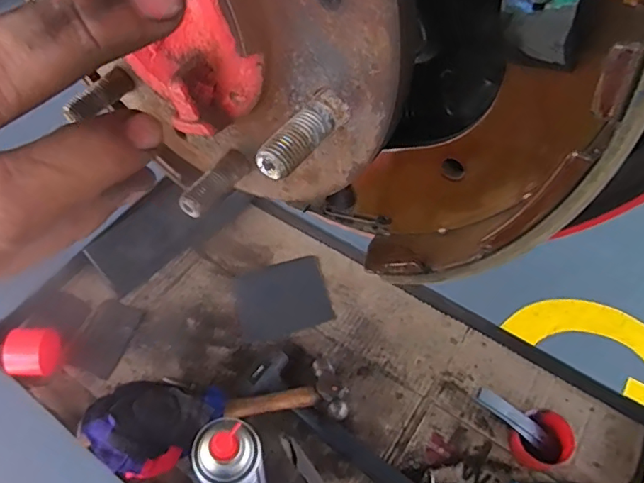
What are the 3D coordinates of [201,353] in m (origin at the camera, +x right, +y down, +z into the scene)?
(-0.178, 0.164, 0.759)

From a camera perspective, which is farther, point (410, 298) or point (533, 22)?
point (410, 298)

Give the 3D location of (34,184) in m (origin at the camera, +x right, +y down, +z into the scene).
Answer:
(-0.067, -0.013, 0.117)

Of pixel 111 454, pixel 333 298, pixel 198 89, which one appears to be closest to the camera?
pixel 198 89

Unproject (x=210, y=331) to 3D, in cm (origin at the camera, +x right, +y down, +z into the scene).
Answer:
(-17.0, 13.6, 78.1)

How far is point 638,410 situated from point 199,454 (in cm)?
55.4

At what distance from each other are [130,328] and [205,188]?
605mm

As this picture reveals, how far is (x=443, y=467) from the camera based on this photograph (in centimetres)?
67.4

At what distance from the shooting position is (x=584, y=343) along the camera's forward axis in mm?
1637

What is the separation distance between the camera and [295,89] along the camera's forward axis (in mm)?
171

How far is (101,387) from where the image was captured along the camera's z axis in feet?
2.336

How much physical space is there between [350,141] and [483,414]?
24.86 inches

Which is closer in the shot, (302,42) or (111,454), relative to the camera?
(302,42)

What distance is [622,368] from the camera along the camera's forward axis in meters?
1.583

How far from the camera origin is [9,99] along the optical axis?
4.33 inches

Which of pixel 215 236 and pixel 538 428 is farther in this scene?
pixel 215 236

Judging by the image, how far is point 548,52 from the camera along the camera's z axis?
146 mm

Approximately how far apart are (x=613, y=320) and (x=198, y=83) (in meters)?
1.777

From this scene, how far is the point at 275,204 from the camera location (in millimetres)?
861

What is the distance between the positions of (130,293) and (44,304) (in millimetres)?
132

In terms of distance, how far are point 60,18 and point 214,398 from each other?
61.9 cm

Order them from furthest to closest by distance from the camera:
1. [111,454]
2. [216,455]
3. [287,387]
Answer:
[287,387], [111,454], [216,455]

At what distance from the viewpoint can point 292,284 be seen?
2.696ft
